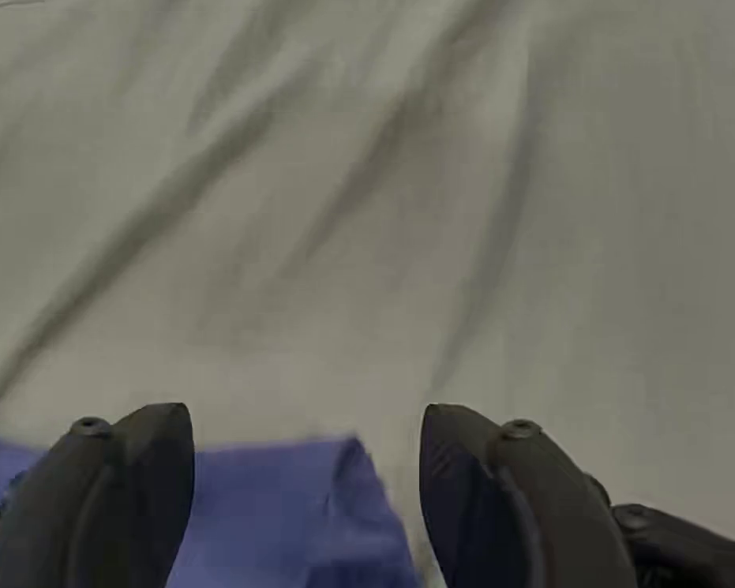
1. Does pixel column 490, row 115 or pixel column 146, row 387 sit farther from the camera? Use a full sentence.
Of pixel column 490, row 115 and pixel column 146, row 387, the one farther from the camera is pixel column 490, row 115.
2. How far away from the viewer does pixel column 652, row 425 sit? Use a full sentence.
The distance between the lens and pixel column 652, row 425 is 18.3 centimeters.
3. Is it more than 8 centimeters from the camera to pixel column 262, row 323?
yes
